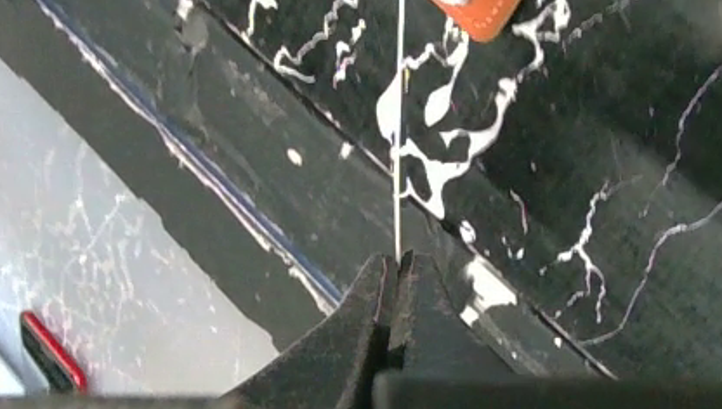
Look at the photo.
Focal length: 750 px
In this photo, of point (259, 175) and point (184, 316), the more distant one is point (184, 316).
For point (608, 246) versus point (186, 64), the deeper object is point (186, 64).
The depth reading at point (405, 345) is 95 mm.
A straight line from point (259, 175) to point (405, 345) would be 222 mm long.
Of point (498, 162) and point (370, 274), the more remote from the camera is point (498, 162).
